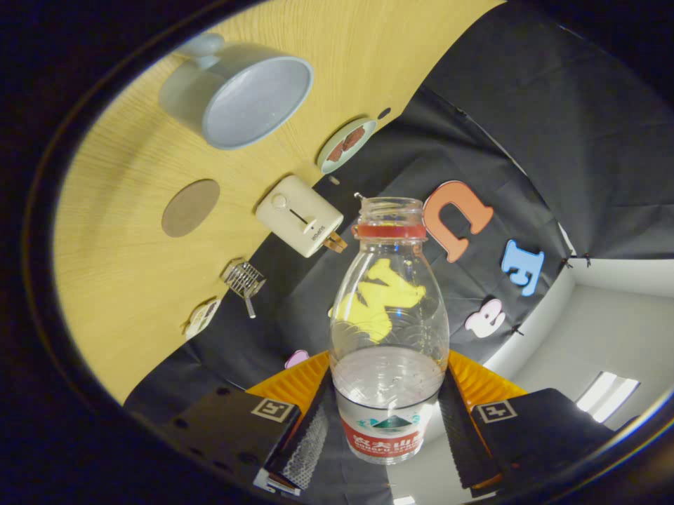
Input: I need to know which of the spot at pixel (368, 311) and the spot at pixel (286, 343) is farther from the camera. Tell me briefly.
Output: The spot at pixel (286, 343) is further.
Input: Which is farther away in this picture, the uncapped bottle at (387, 330) or the spot at pixel (572, 240)? Tell me briefly.
Output: The spot at pixel (572, 240), I'd say.
Input: 30 centimeters — is the spot at pixel (510, 213) closer than that to the camera? Write 1 for yes and 0 for no.
Output: 0
